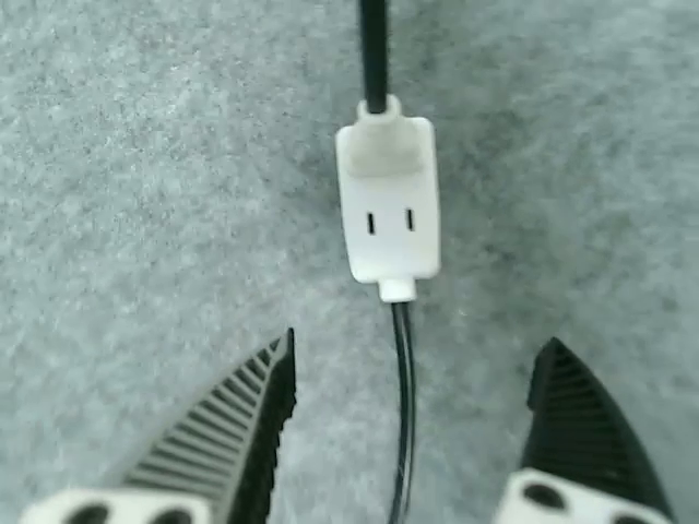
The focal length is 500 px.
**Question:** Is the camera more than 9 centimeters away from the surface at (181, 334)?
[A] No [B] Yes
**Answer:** B

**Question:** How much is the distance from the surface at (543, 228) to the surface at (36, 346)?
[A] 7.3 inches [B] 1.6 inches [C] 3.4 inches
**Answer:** A

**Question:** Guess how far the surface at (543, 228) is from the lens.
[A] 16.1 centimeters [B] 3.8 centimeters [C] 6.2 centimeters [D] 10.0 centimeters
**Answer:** A

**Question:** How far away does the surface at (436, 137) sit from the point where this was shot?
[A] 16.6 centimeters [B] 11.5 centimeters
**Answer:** A

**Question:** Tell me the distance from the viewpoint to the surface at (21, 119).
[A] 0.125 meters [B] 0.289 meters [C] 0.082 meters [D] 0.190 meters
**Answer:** D

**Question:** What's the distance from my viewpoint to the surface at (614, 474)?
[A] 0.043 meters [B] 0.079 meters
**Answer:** B

